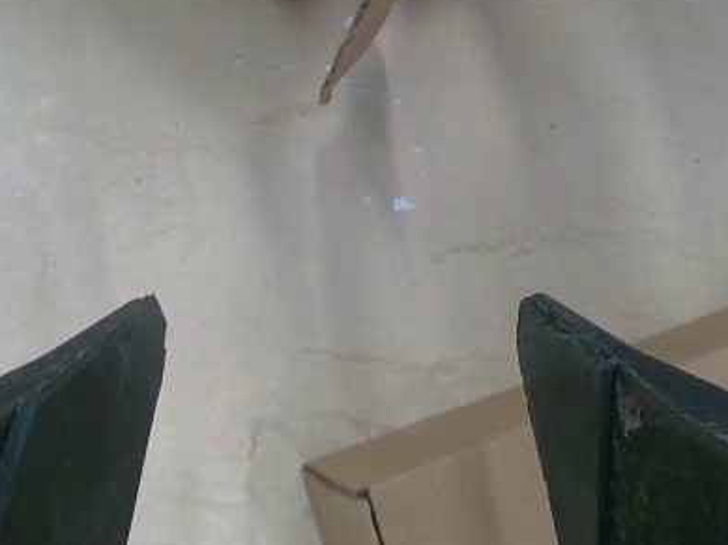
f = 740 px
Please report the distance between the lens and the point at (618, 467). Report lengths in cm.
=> Depth: 9.9 cm.
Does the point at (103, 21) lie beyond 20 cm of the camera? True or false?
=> true
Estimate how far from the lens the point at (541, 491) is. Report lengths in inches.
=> Approximately 8.1 in.
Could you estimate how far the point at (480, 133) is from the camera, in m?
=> It's about 0.284 m away.
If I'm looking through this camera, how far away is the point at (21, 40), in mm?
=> 238 mm from the camera.
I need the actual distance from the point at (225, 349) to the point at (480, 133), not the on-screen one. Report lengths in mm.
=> Roughly 126 mm in a straight line.
